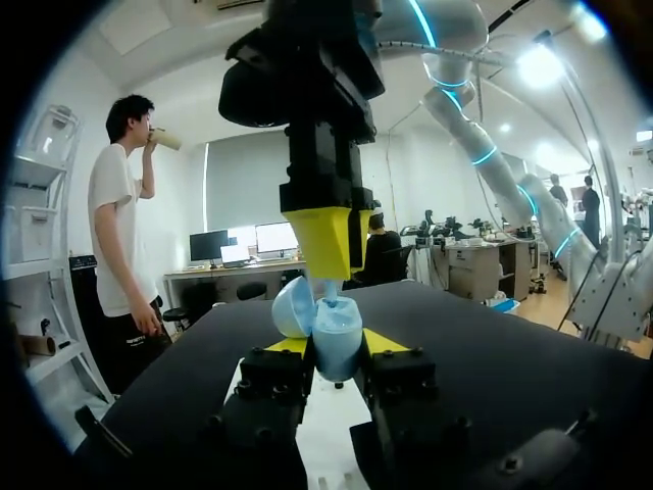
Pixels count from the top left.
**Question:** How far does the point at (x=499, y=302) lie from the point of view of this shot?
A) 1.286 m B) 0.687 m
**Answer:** A

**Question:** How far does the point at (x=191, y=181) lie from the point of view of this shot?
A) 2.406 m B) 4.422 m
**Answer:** A

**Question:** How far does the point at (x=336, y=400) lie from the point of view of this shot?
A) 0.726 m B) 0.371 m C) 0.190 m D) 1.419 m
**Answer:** C

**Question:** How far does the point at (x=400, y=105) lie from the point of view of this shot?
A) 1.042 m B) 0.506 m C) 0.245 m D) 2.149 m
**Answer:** D

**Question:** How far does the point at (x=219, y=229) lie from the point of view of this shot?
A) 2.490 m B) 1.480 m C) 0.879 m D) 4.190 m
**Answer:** A

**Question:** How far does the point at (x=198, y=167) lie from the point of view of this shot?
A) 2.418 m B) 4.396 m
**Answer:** A

